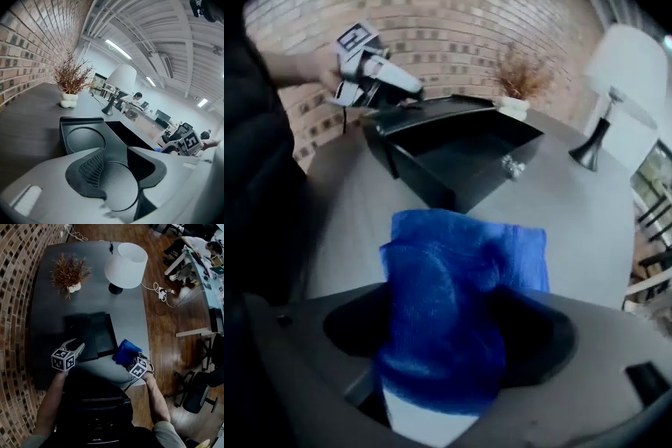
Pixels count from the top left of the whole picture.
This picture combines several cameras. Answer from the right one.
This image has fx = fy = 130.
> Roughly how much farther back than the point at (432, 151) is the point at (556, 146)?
about 69 millimeters
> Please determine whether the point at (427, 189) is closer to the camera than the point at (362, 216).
yes
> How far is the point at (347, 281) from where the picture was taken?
about 118 millimeters
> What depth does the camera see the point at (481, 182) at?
about 134 millimeters
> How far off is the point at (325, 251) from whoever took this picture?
about 136 millimeters
